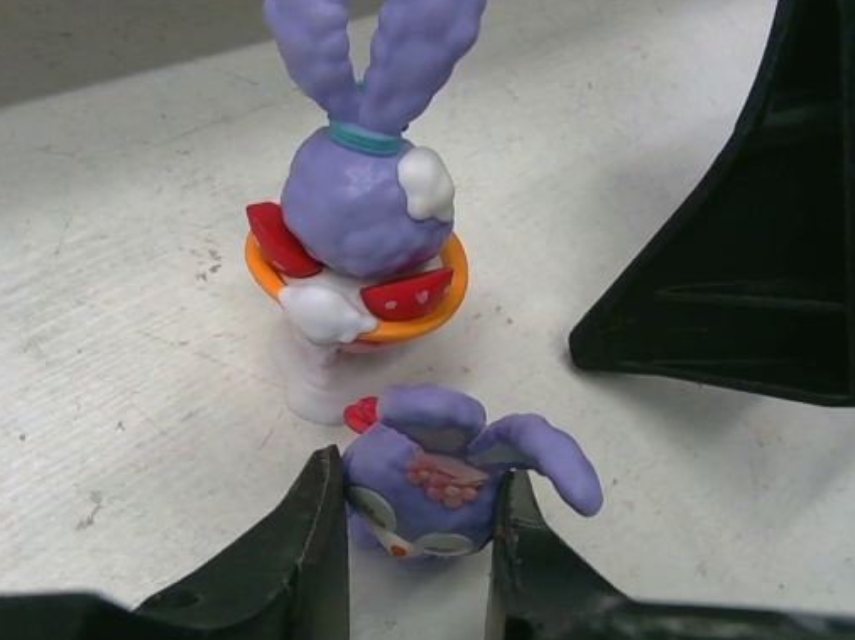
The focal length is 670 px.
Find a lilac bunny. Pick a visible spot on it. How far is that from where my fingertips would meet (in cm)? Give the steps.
Where the fingertips would meet: at (425, 477), depth ≈ 14.9 cm
Lilac bunny: at (367, 195), depth ≈ 12.8 cm
Ahead = object depth - fingertip depth = 12.8 - 14.9 = -2.1 cm
Right of the fingertips ≈ -1.0 cm
Down from the fingertips ≈ -5.7 cm
Total distance = √(ahead² + right² + down²) = √((-2.1)² + (-1.0)² + (-5.7)²) = 6.2 cm
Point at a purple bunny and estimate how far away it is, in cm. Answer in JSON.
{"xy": [426, 468], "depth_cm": 12.6}
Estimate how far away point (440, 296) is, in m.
0.146
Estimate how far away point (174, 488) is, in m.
0.169
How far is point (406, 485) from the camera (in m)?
0.128
